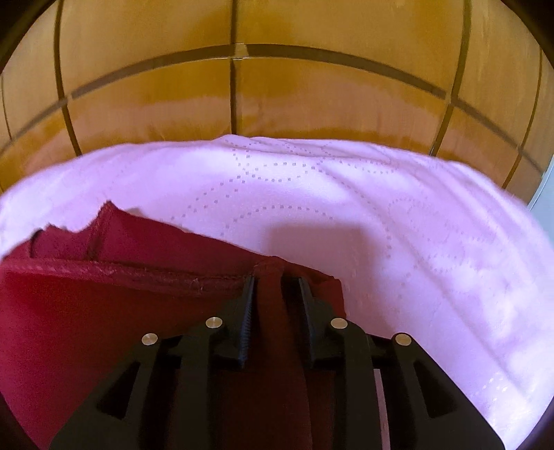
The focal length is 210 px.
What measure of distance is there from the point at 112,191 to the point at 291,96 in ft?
0.905

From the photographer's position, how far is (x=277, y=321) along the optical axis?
97 mm

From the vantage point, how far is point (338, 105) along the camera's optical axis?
28.3 cm

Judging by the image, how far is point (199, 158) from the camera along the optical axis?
0.653 feet

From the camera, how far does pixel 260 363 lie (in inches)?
3.38

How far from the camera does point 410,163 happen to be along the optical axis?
25.1cm

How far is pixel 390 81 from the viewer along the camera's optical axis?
238 millimetres

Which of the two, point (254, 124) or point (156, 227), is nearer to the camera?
point (156, 227)

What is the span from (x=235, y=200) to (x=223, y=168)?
44 mm

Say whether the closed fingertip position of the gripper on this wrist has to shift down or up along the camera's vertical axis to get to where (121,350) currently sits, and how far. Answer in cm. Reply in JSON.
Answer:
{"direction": "down", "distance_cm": 3.8}

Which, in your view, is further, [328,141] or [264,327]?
[328,141]

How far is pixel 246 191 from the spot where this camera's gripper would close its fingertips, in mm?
86

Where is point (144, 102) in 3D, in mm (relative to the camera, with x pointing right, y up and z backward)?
(-222, 215, -260)

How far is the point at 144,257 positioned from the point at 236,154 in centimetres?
13.1

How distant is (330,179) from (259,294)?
0.393 feet

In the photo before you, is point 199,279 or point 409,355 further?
point 199,279

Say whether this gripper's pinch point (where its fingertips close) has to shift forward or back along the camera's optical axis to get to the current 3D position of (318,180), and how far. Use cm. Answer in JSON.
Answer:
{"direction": "forward", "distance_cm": 5.0}

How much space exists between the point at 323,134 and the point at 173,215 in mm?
277

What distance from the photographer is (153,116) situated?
283 millimetres

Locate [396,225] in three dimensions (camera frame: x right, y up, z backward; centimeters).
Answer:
(9.7, 0.3, -15.2)

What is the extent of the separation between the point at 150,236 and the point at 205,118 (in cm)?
24.5

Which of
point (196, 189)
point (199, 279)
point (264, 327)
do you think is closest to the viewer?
point (264, 327)

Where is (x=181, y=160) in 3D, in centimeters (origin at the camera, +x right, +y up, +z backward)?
(-9.9, 7.2, -19.9)

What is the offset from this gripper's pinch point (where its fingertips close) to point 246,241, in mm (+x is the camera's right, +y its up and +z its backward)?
(-22, 28, -18)

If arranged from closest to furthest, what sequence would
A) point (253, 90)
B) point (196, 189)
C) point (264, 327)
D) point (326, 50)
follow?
point (264, 327), point (196, 189), point (326, 50), point (253, 90)

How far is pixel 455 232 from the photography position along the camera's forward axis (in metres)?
0.162

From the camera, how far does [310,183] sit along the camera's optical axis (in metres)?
0.178
